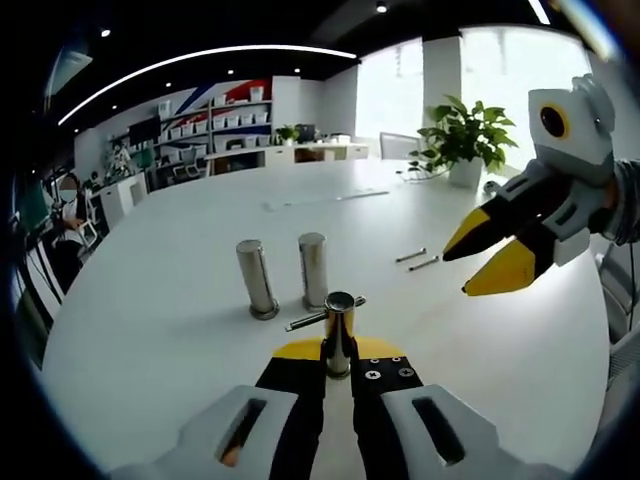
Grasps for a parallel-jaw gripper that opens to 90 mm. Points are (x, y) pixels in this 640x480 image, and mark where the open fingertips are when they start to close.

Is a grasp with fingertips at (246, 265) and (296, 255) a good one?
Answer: No

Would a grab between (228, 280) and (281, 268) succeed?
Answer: Yes

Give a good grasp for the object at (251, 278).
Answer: [[230, 286], [282, 273]]

